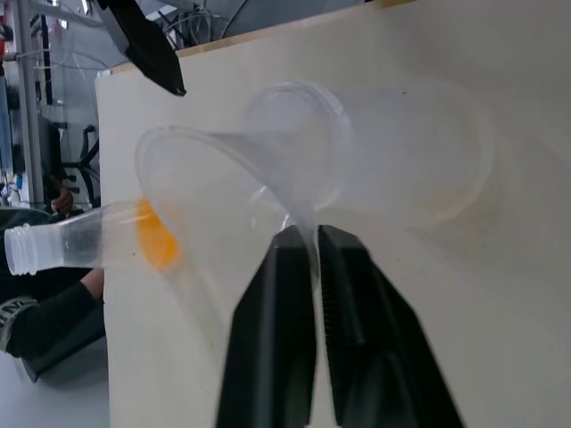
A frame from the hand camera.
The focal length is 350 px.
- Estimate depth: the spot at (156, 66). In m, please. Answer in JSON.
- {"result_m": 0.170}
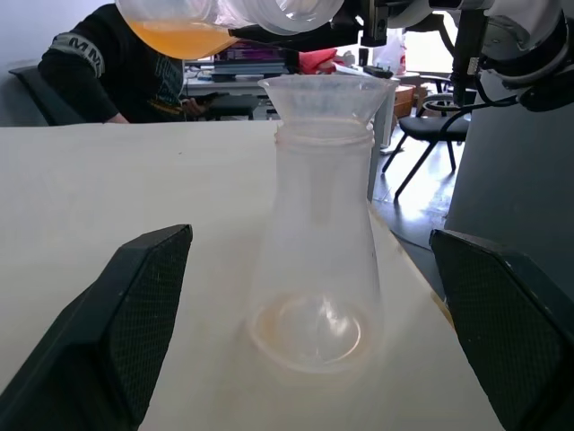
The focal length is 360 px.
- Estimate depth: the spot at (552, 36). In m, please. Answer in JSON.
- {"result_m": 0.283}
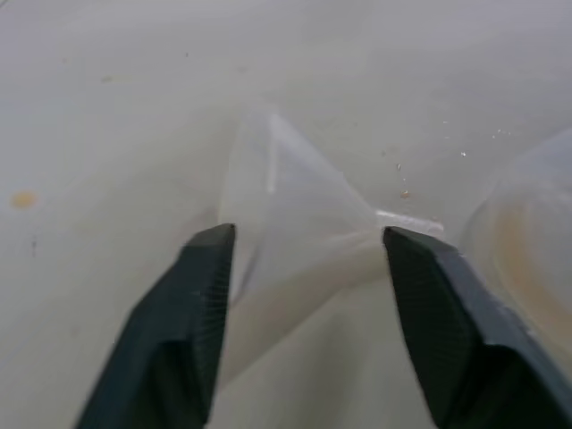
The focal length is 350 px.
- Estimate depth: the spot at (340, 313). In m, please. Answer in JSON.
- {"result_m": 0.103}
